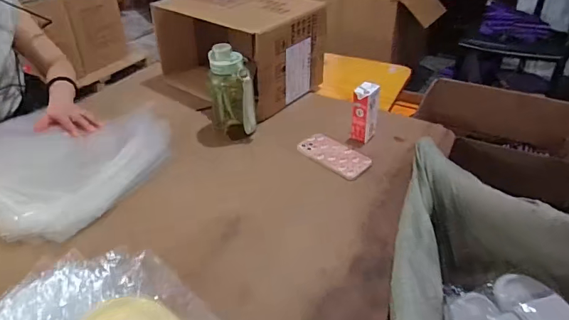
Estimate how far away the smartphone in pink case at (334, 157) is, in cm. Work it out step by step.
Edge pixels: (302, 140), (363, 172)
True size ≈ 15.4 cm
Apparent size = √((363 − 302)² + (172 − 140)²) = 69 px
Focal length ≈ 400 px
Distance = focal length × true size / apparent size = 400 × 15.4 / 69 = 89.3 cm
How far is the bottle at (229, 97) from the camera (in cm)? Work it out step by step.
Edge pixels: (227, 42), (236, 140)
True size ≈ 22.8 cm
Apparent size = √((236 − 227)² + (140 − 42)²) = 98 px
Distance = focal length × true size / apparent size = 400 × 22.8 / 98 = 93.1 cm
